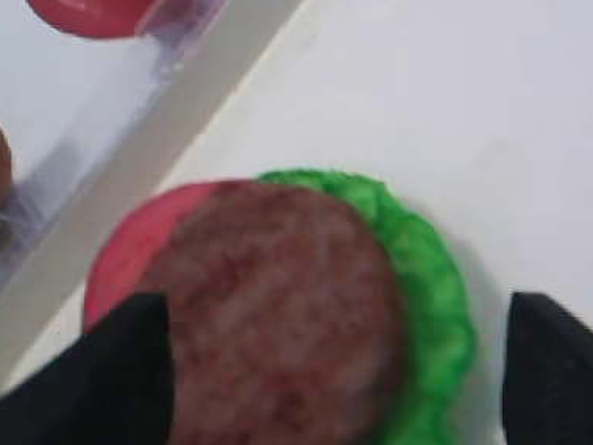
Weighing the point at x=395, y=50 against the point at x=339, y=367 for camera distance, the nearer is the point at x=339, y=367.
The point at x=177, y=208 lies at roughly 25.0 centimeters from the camera.
The point at x=476, y=425 has a depth from the camera of 21.2 centimeters.
